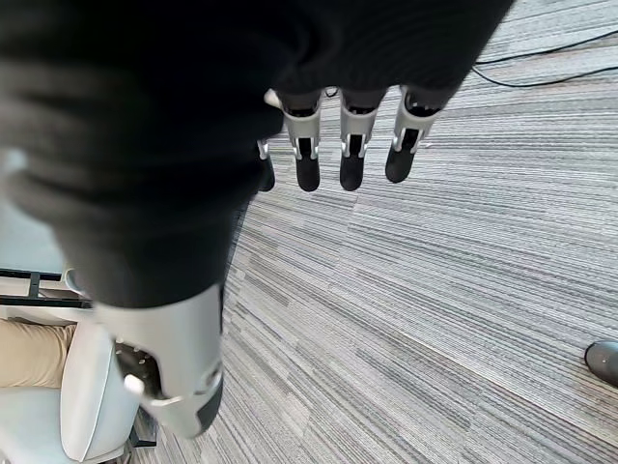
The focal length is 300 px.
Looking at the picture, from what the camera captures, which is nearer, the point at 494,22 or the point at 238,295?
the point at 494,22

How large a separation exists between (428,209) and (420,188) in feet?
0.19

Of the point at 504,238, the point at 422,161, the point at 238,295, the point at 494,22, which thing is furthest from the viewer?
the point at 238,295

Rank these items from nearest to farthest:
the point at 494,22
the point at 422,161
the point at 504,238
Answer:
the point at 494,22, the point at 504,238, the point at 422,161

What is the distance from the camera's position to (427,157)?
2.388ft

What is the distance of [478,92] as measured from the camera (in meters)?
0.67

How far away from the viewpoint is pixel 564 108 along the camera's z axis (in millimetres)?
547

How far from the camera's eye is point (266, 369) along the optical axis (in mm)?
995

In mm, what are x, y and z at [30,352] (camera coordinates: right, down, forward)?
(-1228, 491, 1375)

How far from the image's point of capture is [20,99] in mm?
38

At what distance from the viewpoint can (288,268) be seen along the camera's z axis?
1013mm

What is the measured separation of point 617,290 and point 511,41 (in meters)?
0.53

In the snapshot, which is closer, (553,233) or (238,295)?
(553,233)

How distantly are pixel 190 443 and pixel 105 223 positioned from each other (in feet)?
4.90

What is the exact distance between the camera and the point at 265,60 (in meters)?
0.05

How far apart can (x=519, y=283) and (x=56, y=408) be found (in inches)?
74.47

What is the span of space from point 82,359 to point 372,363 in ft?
3.99

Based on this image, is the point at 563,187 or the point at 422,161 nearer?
the point at 563,187

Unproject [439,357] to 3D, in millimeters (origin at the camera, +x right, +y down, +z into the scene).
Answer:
(289, 226, 615)

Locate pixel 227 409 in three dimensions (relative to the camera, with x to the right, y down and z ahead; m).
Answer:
(-0.255, 0.599, 1.108)

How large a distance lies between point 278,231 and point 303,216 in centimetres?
13.2

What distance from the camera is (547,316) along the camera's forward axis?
19.95 inches

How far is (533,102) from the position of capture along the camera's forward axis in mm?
586
